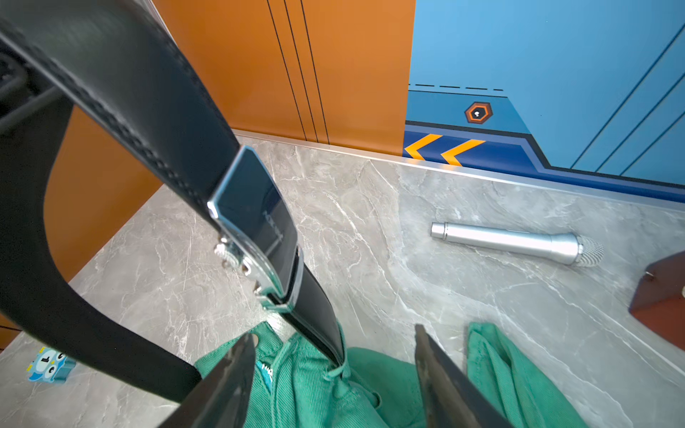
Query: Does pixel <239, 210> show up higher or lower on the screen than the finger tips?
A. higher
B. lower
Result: A.
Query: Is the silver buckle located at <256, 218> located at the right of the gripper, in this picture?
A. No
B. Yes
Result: A.
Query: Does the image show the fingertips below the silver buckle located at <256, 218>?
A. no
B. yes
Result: B.
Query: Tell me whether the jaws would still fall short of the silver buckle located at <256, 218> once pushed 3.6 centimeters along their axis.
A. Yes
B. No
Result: B.
